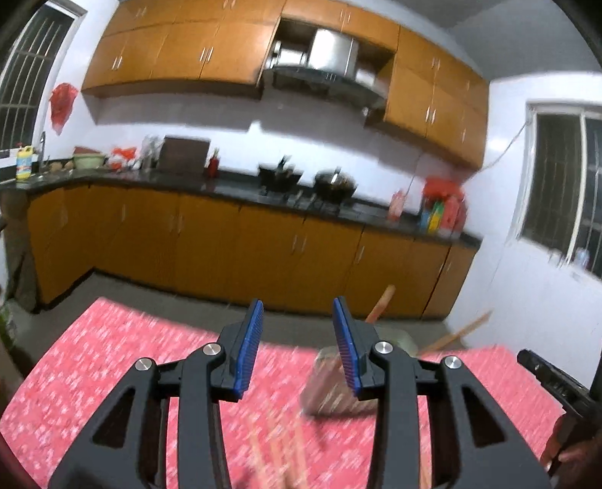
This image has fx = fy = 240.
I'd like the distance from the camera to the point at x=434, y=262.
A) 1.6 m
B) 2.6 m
A
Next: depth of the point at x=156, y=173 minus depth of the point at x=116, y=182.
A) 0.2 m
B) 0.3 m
B
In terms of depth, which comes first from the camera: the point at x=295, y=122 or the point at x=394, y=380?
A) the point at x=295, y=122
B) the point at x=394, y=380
B
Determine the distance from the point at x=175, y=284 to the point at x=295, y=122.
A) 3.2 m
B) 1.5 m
B
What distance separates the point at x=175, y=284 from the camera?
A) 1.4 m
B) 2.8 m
A
